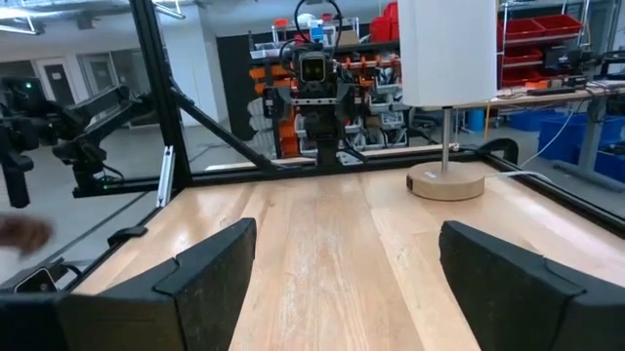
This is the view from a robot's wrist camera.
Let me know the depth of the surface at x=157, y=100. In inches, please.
I'd say 27.4 inches.
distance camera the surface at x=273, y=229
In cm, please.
I'd say 52.3 centimeters.
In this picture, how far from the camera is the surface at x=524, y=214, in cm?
Estimated at 48.3 centimeters.
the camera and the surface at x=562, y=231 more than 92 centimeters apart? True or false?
False
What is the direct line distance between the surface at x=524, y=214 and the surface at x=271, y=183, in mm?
I get 498 millimeters.
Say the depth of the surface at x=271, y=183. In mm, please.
The depth is 740 millimeters.
